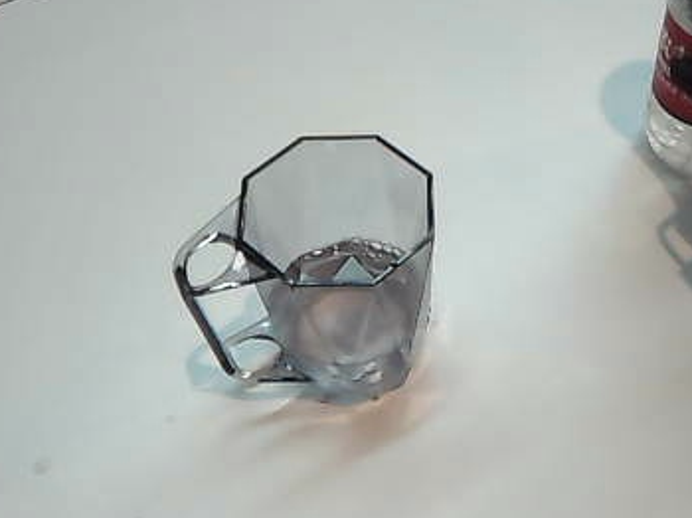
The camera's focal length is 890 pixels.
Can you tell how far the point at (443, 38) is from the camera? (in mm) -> Approximately 564 mm.
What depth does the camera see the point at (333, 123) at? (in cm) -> 52.8 cm.
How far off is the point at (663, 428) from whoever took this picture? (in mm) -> About 397 mm from the camera.
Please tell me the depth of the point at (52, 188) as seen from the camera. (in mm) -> The point at (52, 188) sits about 514 mm away.
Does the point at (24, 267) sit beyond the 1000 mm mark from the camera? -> No
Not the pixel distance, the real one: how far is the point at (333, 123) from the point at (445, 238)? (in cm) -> Around 10.6 cm, point to point.
